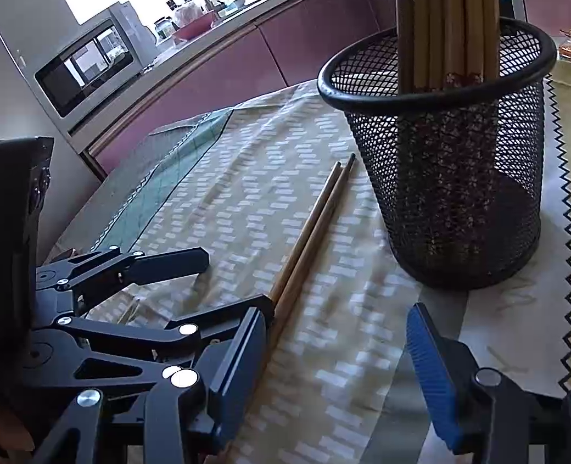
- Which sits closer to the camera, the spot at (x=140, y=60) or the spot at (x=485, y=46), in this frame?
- The spot at (x=485, y=46)
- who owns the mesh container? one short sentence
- The photo can't tell me who owns it.
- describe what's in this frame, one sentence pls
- A black gripper is over a patterned surface where thin brown sticks lie beside a black mesh container holding more sticks.
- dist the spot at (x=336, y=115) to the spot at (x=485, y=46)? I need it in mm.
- ~202 mm
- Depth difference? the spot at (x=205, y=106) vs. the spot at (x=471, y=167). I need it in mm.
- ~828 mm
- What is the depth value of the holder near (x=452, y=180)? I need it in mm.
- ~98 mm
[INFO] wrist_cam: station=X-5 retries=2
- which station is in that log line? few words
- Station X-5
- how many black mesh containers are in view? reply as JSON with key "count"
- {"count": 1}
